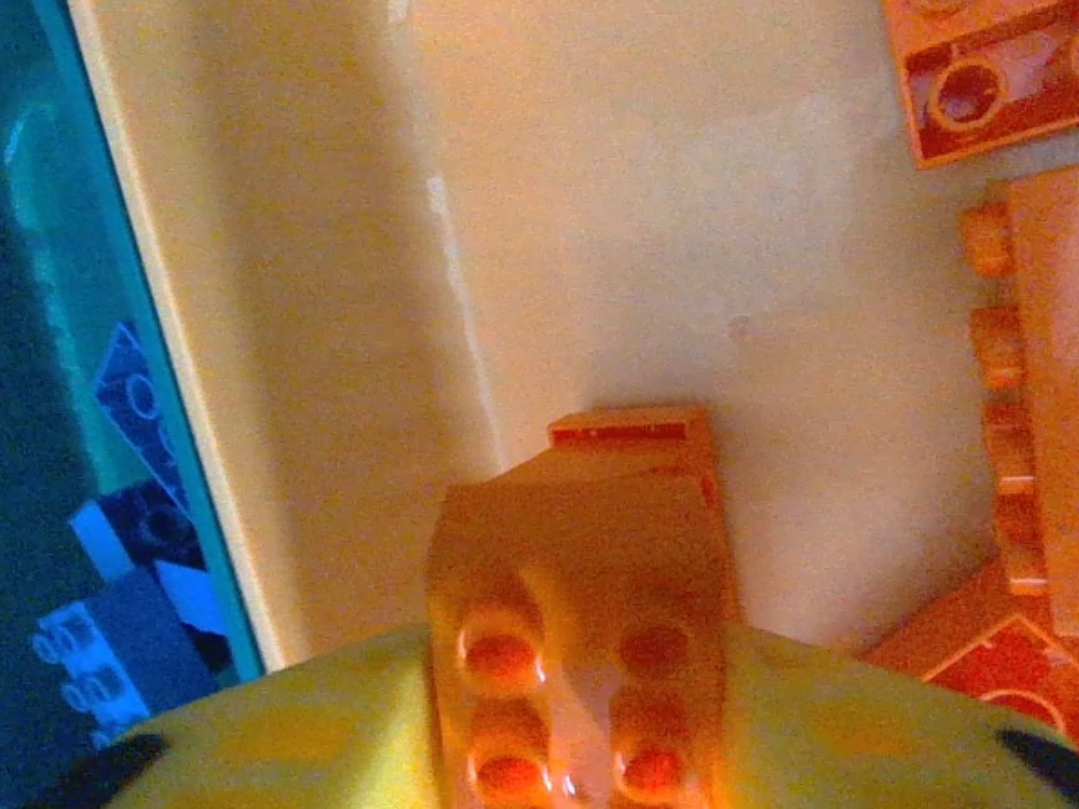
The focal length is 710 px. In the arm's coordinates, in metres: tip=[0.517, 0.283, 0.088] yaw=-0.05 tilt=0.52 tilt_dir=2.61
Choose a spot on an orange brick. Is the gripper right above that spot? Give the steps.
Orange brick: pixel (583, 570)
Going straight down, the gripper lands at: (575, 659)
Offset right in the image ~ 0.007 m
Offset up in the image ~ 0.020 m
Image right, in the arm's axes = (cos(yaw), sin(yaw)) = (cos(-0.05), sin(-0.05)) = (0.999, -0.050)
Image up, in the arm's axes = (-sin(yaw), cos(yaw)) = (0.050, 0.999)
Move = offset right * image right + offset up * image up = 0.007 * (0.999, -0.050) + 0.020 * (0.050, 0.999) = (0.008, 0.020) m
New position = tip + move = (0.517, 0.283) + (0.008, 0.020) = (0.525, 0.303) m
Distance to move = sqrt(0.008**2 + 0.020**2) = 0.022 m
Lined up (within 0.02 m)? 0.022 >= 0.02, so no
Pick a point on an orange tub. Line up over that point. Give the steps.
Orange tub: pixel (617, 187)
Going straight down, the gripper lands at: (575, 659)
Offset right in the image ~ -0.020 m, after correcting for the viewing angle (in raw pixels, the point is right of the landing spot)
Offset up in the image ~ 0.063 m
Image right, in the arm's axes = (cos(yaw), sin(yaw)) = (cos(-0.05), sin(-0.05)) = (0.999, -0.050)
Image up, in the arm's axes = (-sin(yaw), cos(yaw)) = (0.050, 0.999)
Move = offset right * image right + offset up * image up = -0.020 * (0.999, -0.050) + 0.063 * (0.050, 0.999) = (-0.017, 0.064) m
New position = tip + move = (0.517, 0.283) + (-0.017, 0.064) = (0.500, 0.347) m
Distance to move = sqrt((-0.017)**2 + 0.064**2) = 0.066 m
Lined up before the move (within 0.02 m)? 0.066 >= 0.02, so no
